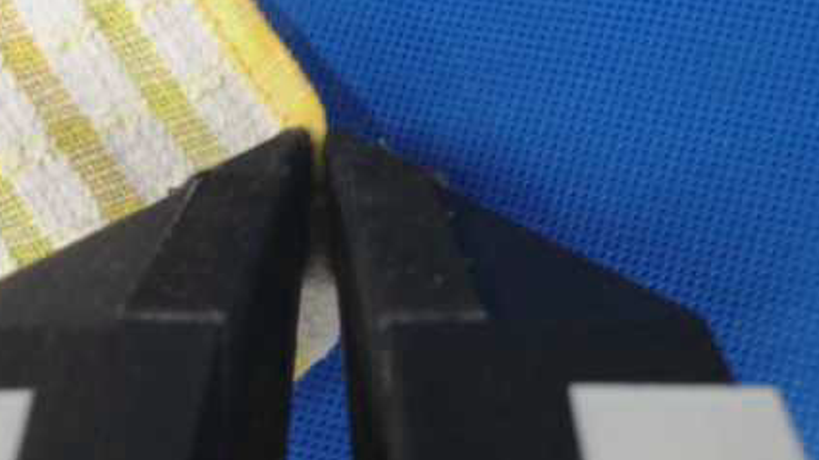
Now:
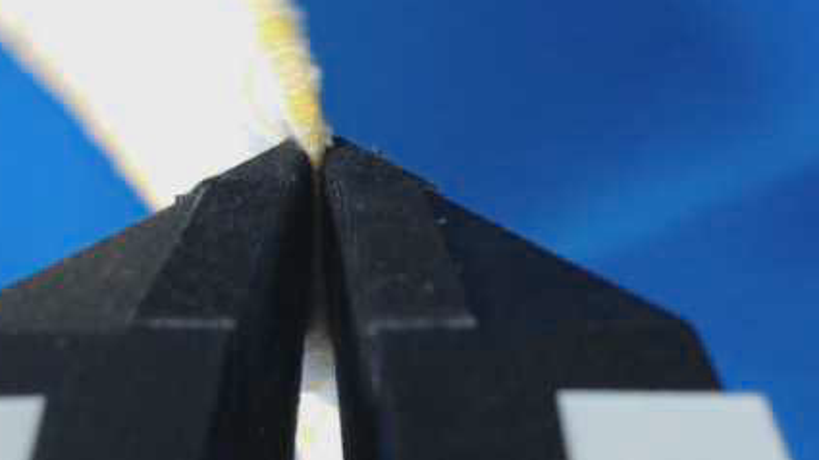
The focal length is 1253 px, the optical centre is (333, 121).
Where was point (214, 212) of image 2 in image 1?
on the gripper
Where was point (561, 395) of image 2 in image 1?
on the gripper
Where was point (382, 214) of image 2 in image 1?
on the gripper
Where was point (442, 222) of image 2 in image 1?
on the gripper
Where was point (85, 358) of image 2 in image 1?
on the gripper
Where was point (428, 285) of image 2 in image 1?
on the gripper
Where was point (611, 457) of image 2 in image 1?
on the gripper
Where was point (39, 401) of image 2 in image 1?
on the gripper
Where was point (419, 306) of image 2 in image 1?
on the gripper
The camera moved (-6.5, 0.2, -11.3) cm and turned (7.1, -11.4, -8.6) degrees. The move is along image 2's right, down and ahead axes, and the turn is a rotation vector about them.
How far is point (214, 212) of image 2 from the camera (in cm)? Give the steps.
Same point in image 1: it moves with the camera, so can't triangulate
Depth ≈ 11.7 cm
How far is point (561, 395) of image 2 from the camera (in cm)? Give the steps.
Same point in image 1: it moves with the camera, so can't triangulate
Depth ≈ 7.7 cm
